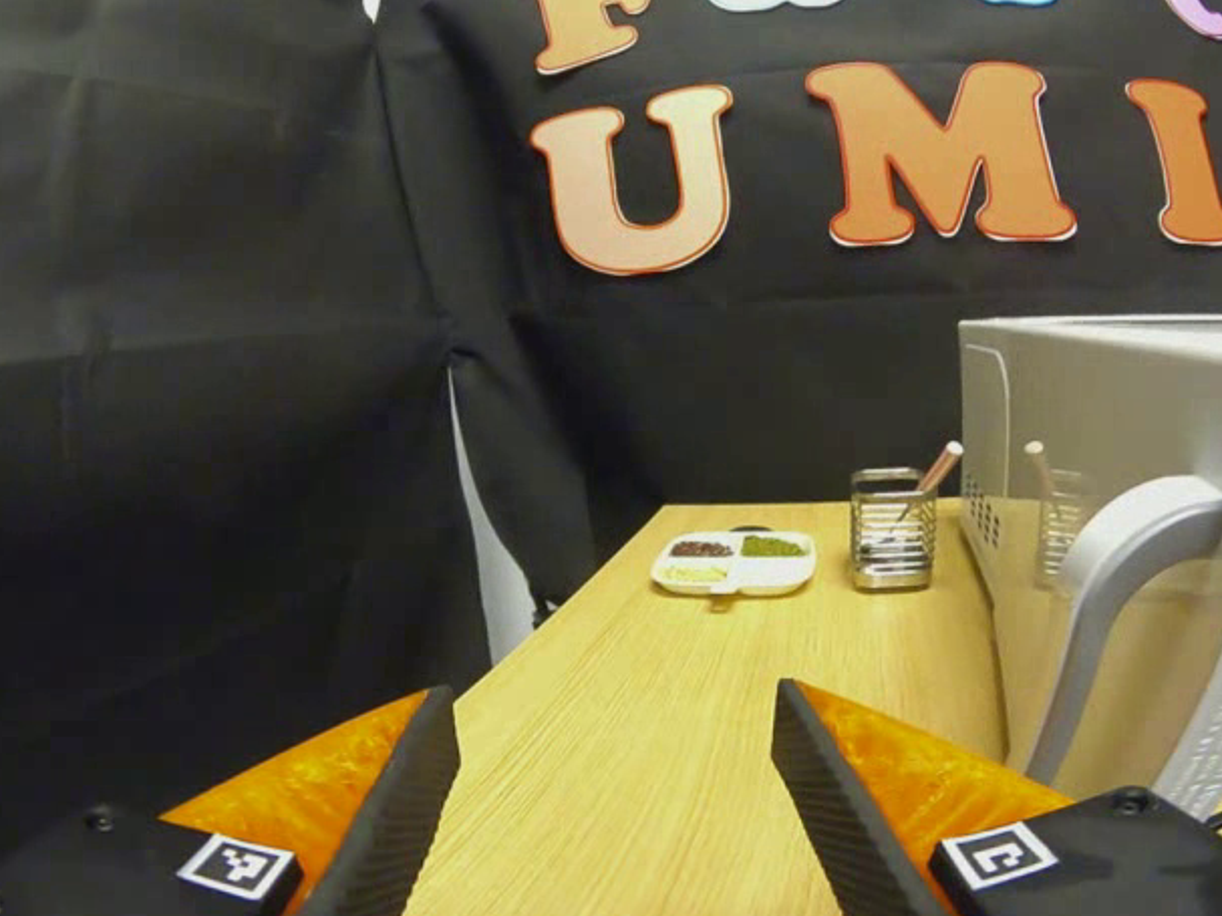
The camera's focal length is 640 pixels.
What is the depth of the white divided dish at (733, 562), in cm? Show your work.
Physical size ≈ 16.9 cm
Edge pixels: (655, 561), (816, 561)
Size in the image = 816 - 655 = 161 px
Distance from the camera = focal length * physical size / size in the image = 640 * 16.9 / 161 = 67.2 cm
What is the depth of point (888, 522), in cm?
56.0
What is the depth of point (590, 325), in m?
1.006
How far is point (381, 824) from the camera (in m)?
0.083
